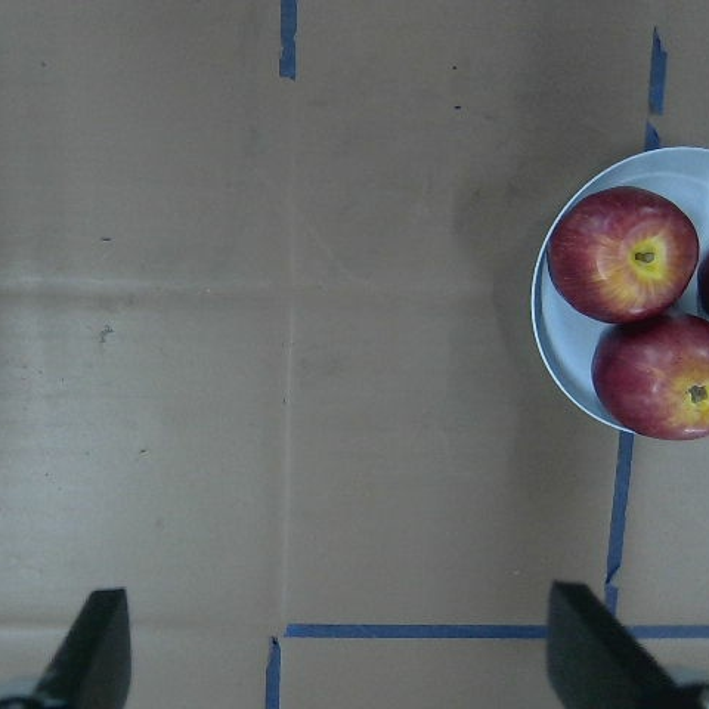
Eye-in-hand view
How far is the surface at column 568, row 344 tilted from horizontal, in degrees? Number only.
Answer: 3
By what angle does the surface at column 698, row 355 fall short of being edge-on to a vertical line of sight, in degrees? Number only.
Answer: 69
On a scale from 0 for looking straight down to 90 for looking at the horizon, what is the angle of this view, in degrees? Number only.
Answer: 11
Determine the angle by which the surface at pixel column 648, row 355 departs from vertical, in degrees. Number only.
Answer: 51
